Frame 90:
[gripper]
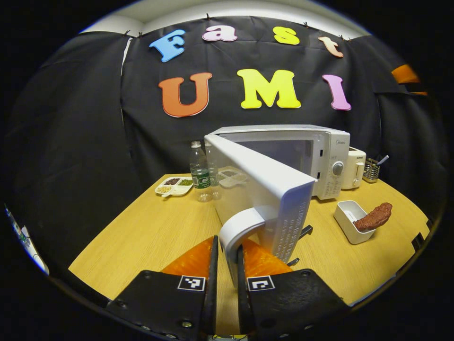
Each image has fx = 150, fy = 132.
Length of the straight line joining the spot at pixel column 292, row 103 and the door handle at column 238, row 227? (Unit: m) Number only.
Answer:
0.848
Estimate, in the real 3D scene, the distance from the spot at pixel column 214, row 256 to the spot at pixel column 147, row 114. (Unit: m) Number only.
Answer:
0.869
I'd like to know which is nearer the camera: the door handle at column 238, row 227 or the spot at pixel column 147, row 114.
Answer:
door handle at column 238, row 227
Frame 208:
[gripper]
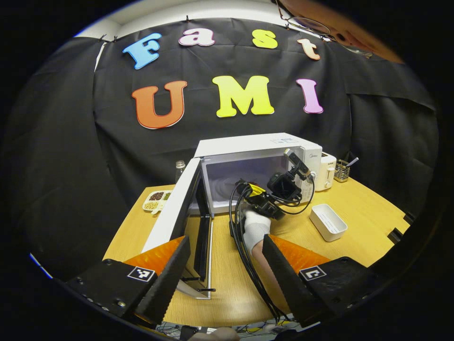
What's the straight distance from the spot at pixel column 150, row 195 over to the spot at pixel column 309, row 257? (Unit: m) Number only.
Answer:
0.691
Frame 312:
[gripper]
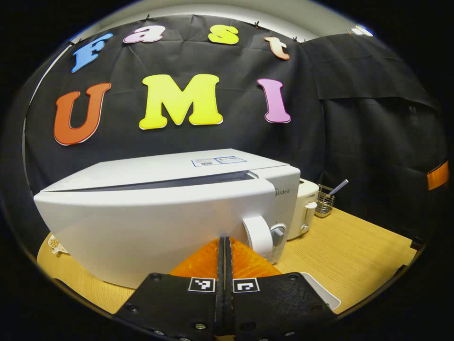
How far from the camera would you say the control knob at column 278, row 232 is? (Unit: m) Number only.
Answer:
0.185
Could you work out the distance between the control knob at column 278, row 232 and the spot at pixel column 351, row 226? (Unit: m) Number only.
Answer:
0.365
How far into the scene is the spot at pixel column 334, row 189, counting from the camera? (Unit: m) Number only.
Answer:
0.394
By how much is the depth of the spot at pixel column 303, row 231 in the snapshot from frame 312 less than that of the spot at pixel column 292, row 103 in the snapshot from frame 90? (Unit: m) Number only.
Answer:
0.397
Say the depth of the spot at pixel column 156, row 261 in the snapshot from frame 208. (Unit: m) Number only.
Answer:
0.088
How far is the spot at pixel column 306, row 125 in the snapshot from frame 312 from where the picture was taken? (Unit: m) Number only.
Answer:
0.773
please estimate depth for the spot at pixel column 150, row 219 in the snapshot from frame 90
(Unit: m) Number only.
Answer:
0.399
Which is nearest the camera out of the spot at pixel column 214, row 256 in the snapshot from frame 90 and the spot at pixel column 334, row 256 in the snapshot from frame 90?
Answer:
spot at pixel column 214, row 256 in the snapshot from frame 90
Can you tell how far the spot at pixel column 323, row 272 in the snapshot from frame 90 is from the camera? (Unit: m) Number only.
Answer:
0.173
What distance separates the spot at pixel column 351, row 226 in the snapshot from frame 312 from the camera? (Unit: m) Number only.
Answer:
0.323
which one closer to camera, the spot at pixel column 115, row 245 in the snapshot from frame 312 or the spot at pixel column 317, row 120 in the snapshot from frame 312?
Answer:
spot at pixel column 115, row 245 in the snapshot from frame 312
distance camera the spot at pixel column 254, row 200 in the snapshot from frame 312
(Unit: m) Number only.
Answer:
0.137
